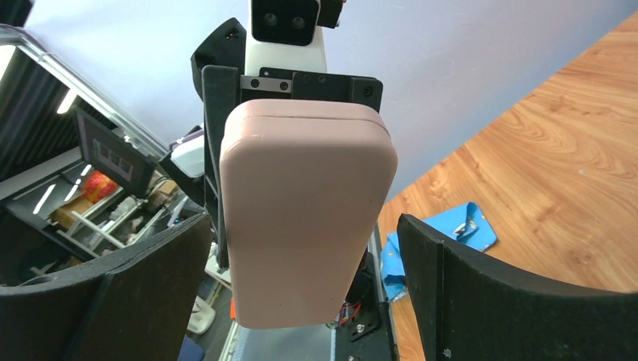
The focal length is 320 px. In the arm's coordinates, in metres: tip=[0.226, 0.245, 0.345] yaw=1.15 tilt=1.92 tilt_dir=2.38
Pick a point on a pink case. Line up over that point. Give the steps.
Pink case: pixel (308, 157)
Spot straight below the gripper: (314, 232)
Offset right in the picture ≈ 0.026 m
Offset up in the picture ≈ -0.020 m (as if seen from straight overhead; perspective puts the point's pixel above the landing spot)
Picture right, in the arm's axes = (cos(yaw), sin(yaw)) = (cos(1.15), sin(1.15)) = (0.408, 0.913)
Picture up, in the arm's axes = (-sin(yaw), cos(yaw)) = (-0.913, 0.408)
Move = offset right * picture right + offset up * picture up = 0.026 * (0.408, 0.913) + (-0.020) * (-0.913, 0.408) = (0.029, 0.016) m
New position = tip + move = (0.226, 0.245) + (0.029, 0.016) = (0.255, 0.261) m
Distance to move = sqrt(0.029^2 + 0.016^2) = 0.033 m
Lined up to begin with (within 0.02 m)? 0.033 >= 0.02, so no
